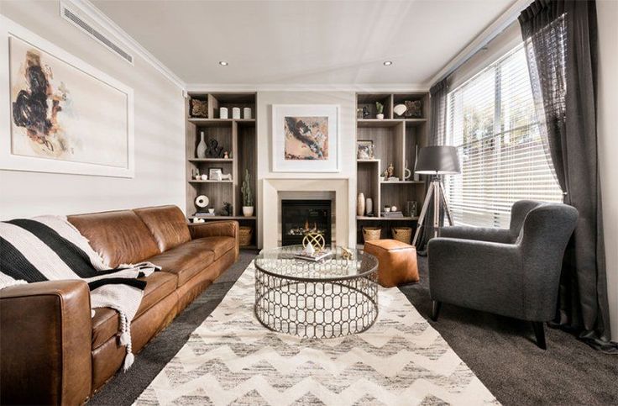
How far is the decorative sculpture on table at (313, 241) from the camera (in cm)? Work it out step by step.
Opposite edges: (302, 241), (325, 241)
Actual size ~ 21.6 cm
Size in the image = 325 - 302 = 23 px
Focal length ~ 290 px
Depth = focal length * actual size / size in the image = 290 * 21.6 / 23 = 272.3 cm
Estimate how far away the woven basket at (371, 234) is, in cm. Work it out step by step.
Opposite edges: (362, 234), (381, 234)
Actual size ~ 28.9 cm
Size in the image = 381 - 362 = 19 px
Depth = focal length * actual size / size in the image = 290 * 28.9 / 19 = 441.1 cm
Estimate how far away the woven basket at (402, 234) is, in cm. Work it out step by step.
Opposite edges: (392, 234), (412, 234)
Actual size ~ 31.5 cm
Size in the image = 412 - 392 = 20 px
Depth = focal length * actual size / size in the image = 290 * 31.5 / 20 = 456.8 cm
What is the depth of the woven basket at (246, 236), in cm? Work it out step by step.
Opposite edges: (245, 226), (245, 247)
Actual size ~ 34.3 cm
Size in the image = 247 - 226 = 21 px
Depth = focal length * actual size / size in the image = 290 * 34.3 / 21 = 473.7 cm
